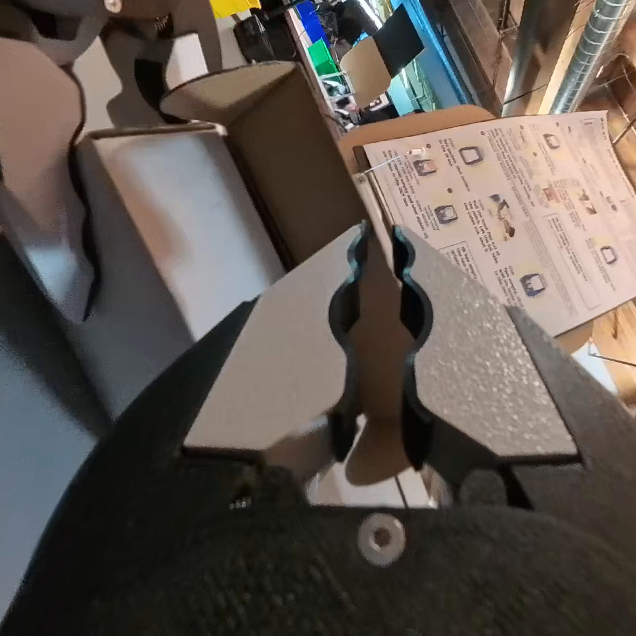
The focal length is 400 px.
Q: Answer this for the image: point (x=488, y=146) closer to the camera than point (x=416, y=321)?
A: Nope.
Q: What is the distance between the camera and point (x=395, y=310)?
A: 0.190 m.
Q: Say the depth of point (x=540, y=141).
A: 0.485 m.
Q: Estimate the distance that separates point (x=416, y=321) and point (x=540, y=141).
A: 0.534 m.
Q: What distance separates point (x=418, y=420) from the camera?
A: 0.073 m.
